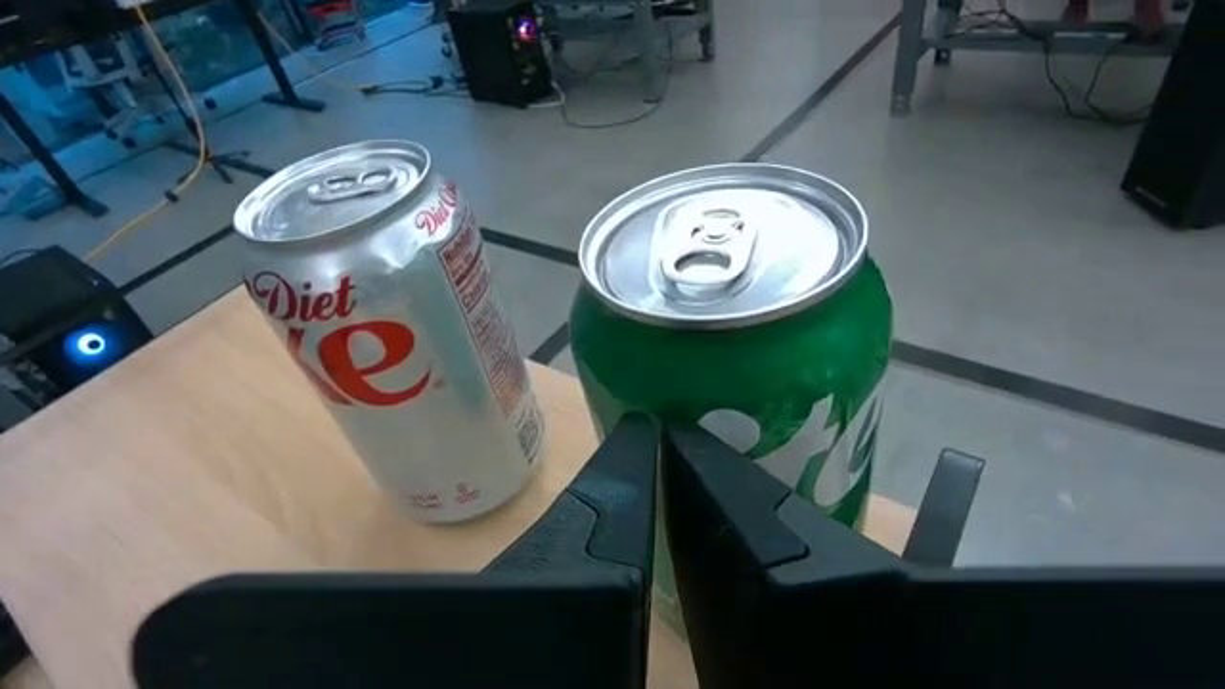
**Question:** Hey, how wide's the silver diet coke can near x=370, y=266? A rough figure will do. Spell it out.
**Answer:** Six centimetres

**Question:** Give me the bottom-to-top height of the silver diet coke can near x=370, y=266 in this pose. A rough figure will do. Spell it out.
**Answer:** Twelve centimetres

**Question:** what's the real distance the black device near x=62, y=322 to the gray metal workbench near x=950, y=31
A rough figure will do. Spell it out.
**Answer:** Three hundred nine centimetres

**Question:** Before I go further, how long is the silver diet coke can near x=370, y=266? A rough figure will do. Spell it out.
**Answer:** Thirteen centimetres

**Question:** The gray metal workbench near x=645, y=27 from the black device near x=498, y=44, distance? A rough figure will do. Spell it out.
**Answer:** Seventy-eight centimetres

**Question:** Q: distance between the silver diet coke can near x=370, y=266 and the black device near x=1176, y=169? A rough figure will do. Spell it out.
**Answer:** Two hundred twenty-four centimetres

